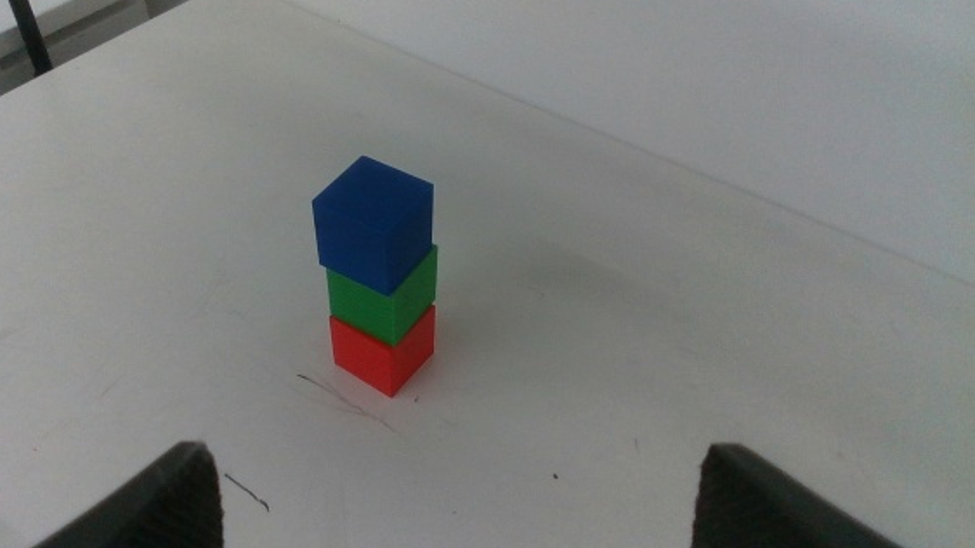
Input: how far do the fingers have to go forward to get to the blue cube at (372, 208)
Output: 319 millimeters from the fingertips.
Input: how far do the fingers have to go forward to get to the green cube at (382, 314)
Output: 339 millimeters from the fingertips.
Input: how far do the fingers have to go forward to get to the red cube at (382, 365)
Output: 362 millimeters from the fingertips.
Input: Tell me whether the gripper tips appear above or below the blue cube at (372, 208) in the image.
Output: The gripper tips appear below the blue cube at (372, 208) in the image.
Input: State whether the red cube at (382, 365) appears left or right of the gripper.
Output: Easy: left.
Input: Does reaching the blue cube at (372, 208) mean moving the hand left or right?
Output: Left, as far as I can tell.
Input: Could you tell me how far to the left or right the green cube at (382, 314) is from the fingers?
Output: Roughly 28 millimeters left for the green cube at (382, 314).
